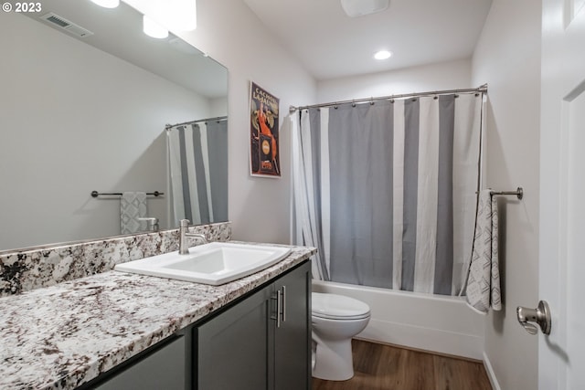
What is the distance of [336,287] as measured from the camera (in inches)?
97.1

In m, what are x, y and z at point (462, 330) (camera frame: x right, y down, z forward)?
(1.24, 0.99, 2.12)

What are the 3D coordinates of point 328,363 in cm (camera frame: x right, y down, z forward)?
(23, 110, 189)

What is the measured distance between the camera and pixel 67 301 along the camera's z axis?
2.45ft

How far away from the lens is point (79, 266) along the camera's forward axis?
97 centimetres

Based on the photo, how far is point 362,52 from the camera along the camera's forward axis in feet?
8.43

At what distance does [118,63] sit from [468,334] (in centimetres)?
266

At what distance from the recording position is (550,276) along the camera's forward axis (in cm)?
59

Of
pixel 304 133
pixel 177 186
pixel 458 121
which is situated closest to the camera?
pixel 177 186

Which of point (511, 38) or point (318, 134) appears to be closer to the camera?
point (511, 38)

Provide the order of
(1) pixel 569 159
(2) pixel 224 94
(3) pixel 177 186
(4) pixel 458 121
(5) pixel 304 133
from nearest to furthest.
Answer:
(1) pixel 569 159 → (3) pixel 177 186 → (2) pixel 224 94 → (4) pixel 458 121 → (5) pixel 304 133

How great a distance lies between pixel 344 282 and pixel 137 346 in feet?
7.07

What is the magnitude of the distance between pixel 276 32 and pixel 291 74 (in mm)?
404

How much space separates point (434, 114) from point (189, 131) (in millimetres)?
1809

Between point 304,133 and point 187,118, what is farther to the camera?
point 304,133

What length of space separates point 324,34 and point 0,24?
197 cm

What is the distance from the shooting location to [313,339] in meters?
1.97

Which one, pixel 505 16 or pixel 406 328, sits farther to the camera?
pixel 406 328

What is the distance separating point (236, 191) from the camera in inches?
72.2

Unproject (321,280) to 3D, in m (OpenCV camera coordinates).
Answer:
(0.26, 0.77, 2.60)

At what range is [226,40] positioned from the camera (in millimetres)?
1737

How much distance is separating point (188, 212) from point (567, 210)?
140 centimetres

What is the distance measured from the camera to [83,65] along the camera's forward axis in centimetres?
101
